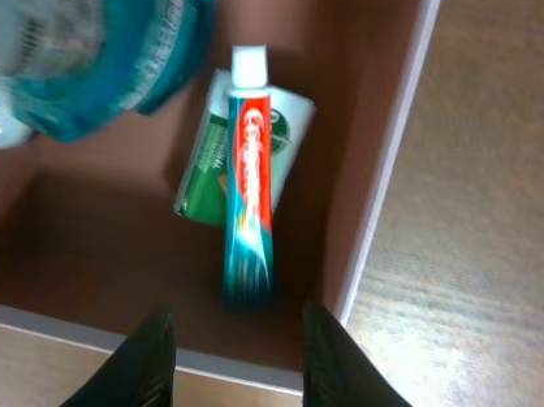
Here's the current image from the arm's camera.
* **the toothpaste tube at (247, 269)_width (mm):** 22
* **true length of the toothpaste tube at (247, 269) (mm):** 141
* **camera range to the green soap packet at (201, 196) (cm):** 24.5
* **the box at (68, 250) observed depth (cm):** 28.7
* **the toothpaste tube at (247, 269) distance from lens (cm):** 23.5
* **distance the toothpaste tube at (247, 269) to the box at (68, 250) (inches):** 5.2
